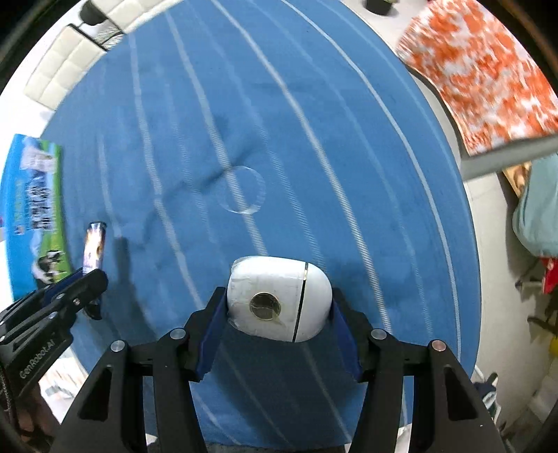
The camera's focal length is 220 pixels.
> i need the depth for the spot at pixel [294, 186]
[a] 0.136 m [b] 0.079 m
a
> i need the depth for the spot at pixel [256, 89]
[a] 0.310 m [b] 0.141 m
b
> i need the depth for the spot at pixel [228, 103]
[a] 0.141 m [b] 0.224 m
a
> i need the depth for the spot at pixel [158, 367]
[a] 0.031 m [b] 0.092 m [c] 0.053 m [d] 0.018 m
c
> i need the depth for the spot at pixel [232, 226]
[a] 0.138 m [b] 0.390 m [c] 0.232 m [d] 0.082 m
a
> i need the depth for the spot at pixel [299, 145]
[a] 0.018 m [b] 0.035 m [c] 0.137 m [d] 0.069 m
c
